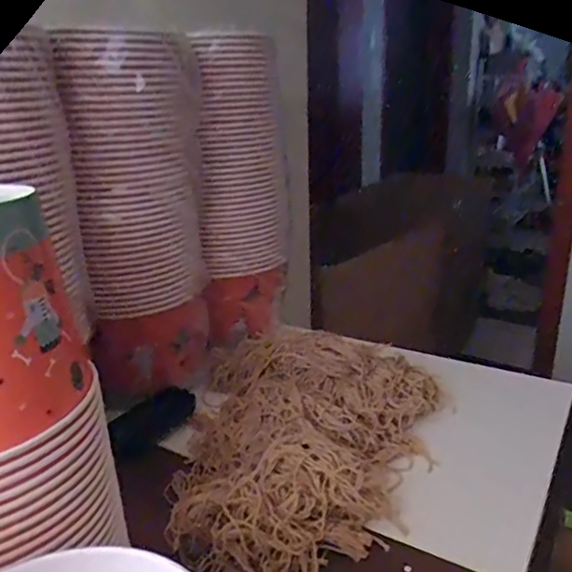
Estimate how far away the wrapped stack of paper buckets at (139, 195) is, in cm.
62.3
